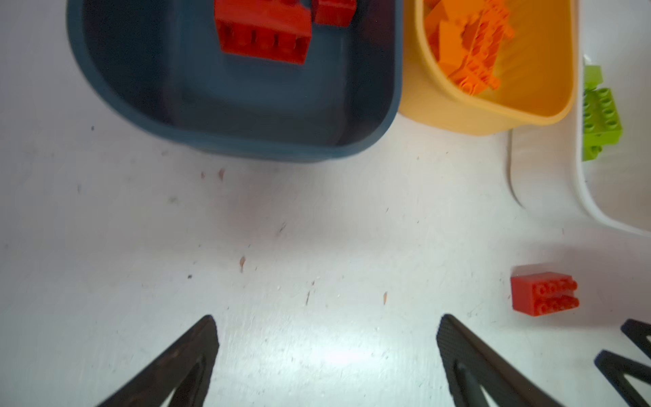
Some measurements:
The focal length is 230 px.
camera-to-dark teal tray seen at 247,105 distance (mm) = 178
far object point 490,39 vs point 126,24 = point 490,39
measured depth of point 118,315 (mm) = 147
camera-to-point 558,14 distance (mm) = 203
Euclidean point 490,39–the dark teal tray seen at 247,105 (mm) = 243
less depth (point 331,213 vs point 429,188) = point 331,213
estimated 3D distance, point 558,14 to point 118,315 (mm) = 412
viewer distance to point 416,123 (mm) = 224
